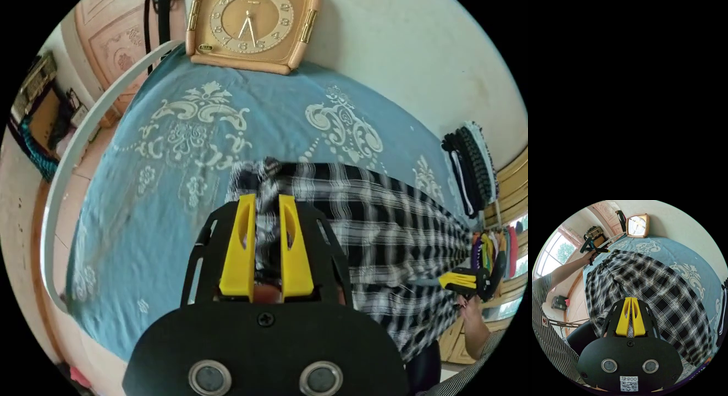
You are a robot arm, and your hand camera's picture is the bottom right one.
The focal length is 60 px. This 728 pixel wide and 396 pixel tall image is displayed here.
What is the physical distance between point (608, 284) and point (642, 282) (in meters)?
0.174

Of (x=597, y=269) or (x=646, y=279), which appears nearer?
(x=646, y=279)

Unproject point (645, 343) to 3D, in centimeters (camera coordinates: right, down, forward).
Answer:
(1.4, 4.2, 4.4)

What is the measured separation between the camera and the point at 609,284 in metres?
0.272

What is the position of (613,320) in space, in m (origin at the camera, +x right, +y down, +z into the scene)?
(-0.023, 0.028, 0.071)

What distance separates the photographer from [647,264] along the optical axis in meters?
0.236

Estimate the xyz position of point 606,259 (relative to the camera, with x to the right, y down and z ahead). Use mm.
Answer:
(-199, -323, 372)

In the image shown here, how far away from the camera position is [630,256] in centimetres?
30.0

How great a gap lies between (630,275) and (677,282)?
0.655 ft

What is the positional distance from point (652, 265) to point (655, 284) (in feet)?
0.322

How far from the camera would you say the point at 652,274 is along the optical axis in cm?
21.4

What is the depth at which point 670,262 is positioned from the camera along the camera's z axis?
20.1 centimetres

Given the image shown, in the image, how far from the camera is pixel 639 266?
0.823 feet

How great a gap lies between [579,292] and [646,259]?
7.498 ft

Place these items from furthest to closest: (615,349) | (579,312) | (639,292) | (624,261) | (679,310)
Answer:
(579,312) → (624,261) → (639,292) → (679,310) → (615,349)

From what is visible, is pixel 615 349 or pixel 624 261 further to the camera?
pixel 624 261

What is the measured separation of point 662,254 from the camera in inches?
9.12

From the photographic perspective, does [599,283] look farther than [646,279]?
Yes

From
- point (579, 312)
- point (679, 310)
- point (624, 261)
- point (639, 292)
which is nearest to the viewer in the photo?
point (679, 310)

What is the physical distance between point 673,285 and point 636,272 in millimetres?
163

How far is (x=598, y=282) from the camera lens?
325 mm

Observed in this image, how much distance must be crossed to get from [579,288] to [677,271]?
104.34 inches

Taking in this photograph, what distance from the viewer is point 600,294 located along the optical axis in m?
0.291
